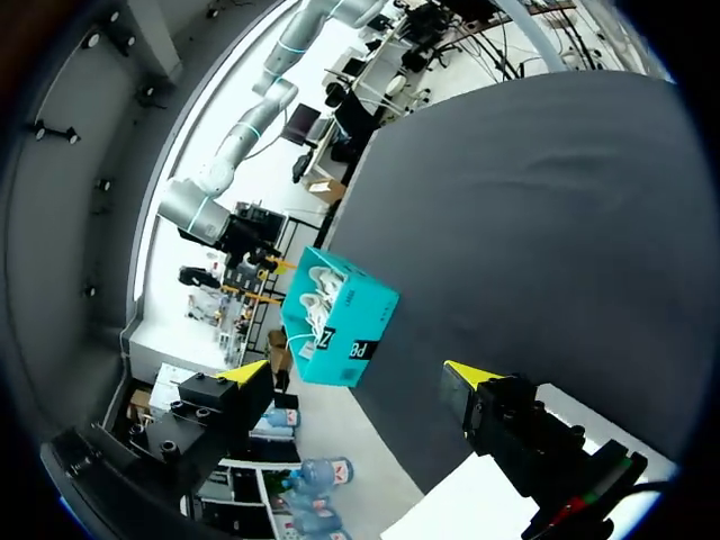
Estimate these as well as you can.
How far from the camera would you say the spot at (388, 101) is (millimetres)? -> Roughly 2671 mm.
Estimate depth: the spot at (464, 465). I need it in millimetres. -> 190 mm, roughly.
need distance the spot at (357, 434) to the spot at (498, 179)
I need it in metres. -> I'd say 1.926 m.
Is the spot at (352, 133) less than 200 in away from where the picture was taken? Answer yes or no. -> yes
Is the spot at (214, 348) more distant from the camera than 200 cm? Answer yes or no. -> yes
